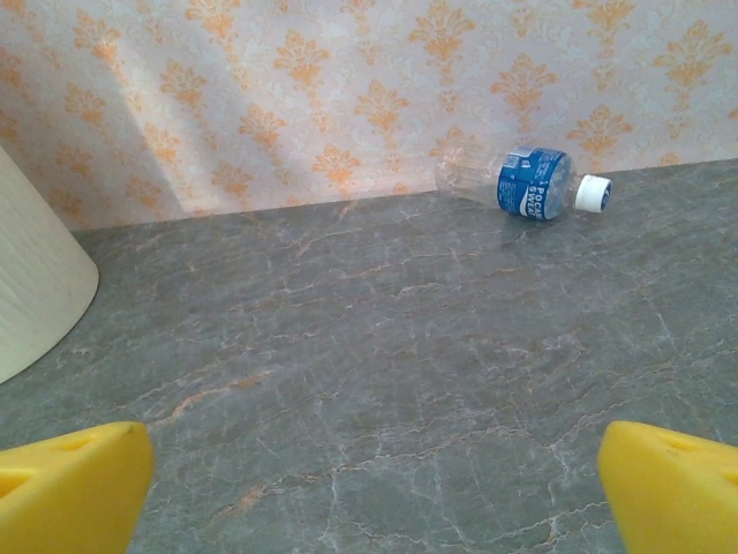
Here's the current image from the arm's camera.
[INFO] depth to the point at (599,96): 43.0 centimetres
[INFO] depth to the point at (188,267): 52.3 centimetres
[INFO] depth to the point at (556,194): 39.5 centimetres
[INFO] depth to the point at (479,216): 46.2 centimetres
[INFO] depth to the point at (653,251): 37.5 centimetres
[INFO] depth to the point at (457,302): 38.7 centimetres
